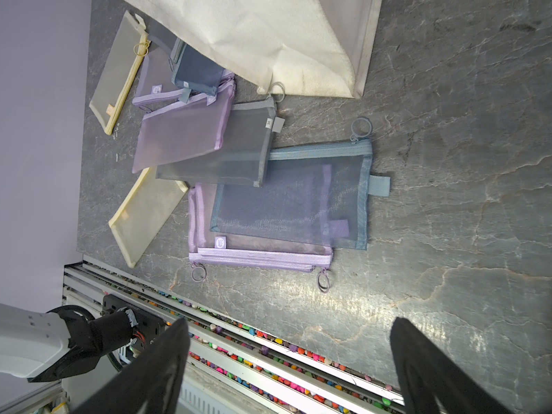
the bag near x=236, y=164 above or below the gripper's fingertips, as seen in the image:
above
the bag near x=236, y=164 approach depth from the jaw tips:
0.245 m
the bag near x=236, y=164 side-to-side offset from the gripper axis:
left: 0.076 m
